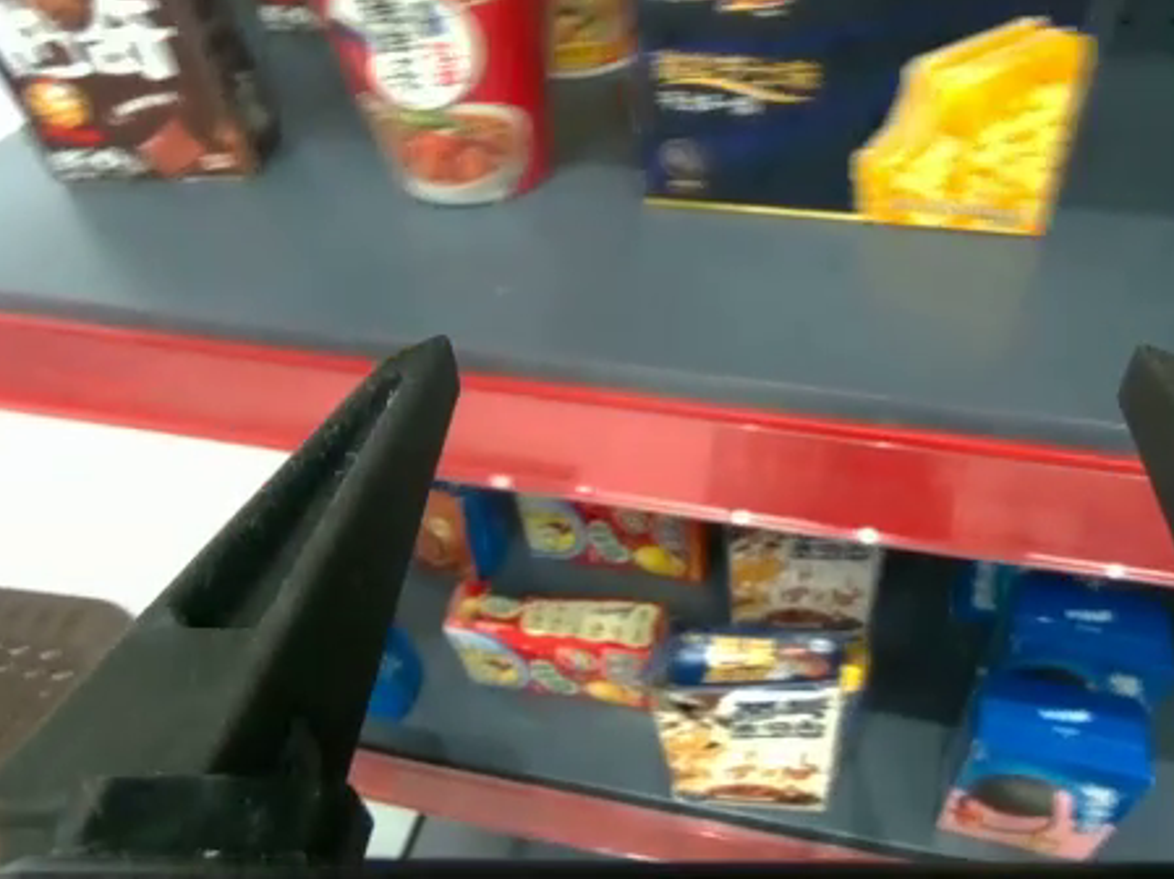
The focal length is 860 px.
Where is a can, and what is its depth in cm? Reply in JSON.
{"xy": [422, 1], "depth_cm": 27.4}
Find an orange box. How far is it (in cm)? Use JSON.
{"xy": [550, 644], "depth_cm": 57.4}
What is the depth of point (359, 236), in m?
0.324
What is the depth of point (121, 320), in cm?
30.3
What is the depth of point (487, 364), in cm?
27.8
